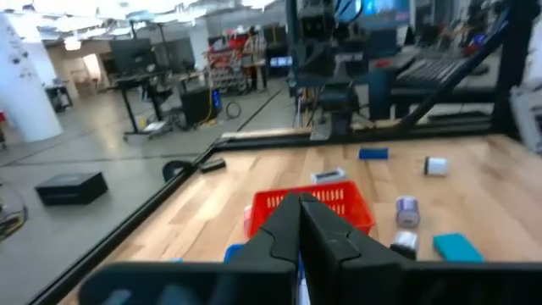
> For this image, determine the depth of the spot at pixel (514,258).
30.9 cm.
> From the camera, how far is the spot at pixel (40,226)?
222.7 cm.
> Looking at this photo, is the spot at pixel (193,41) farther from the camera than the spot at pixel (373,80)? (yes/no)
Yes.
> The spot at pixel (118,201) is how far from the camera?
241.8 cm.
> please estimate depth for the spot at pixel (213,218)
48.1 cm.
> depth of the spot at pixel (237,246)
31.5 cm.
